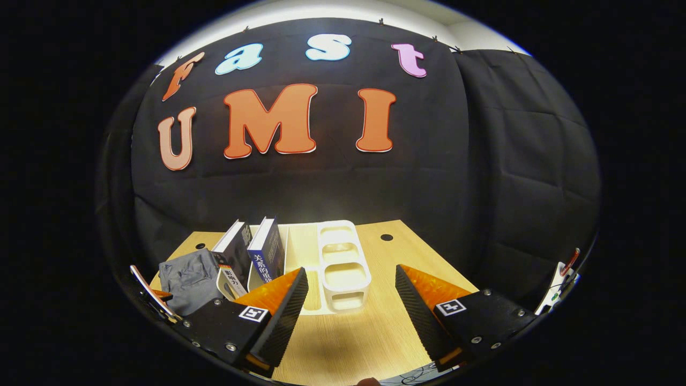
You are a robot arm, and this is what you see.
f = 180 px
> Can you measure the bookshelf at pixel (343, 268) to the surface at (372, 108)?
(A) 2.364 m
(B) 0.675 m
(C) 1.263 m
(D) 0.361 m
(B) 0.675 m
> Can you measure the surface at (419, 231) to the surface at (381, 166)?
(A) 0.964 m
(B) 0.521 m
(B) 0.521 m
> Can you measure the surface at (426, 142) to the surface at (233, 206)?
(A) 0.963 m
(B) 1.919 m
(A) 0.963 m
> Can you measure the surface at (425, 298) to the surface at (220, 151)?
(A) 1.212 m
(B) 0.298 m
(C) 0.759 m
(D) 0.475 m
(C) 0.759 m
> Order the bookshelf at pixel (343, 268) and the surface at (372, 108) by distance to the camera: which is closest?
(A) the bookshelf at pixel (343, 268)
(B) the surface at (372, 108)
(A) the bookshelf at pixel (343, 268)
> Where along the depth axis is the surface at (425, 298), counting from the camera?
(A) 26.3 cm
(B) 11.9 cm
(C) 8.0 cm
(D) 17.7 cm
(C) 8.0 cm
